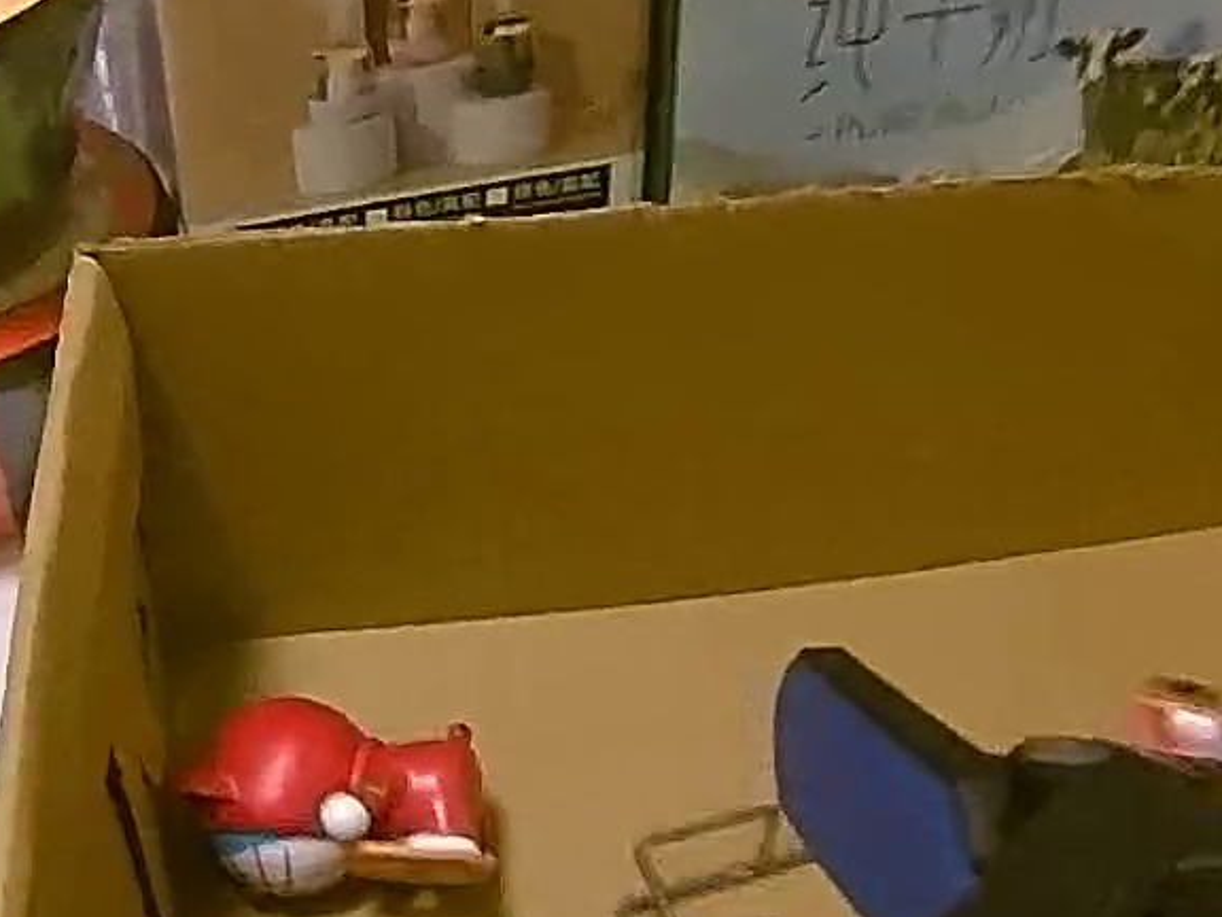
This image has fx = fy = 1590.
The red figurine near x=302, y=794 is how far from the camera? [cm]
The camera is 33.0 centimeters from the red figurine near x=302, y=794.
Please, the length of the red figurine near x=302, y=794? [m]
0.065 meters or so.
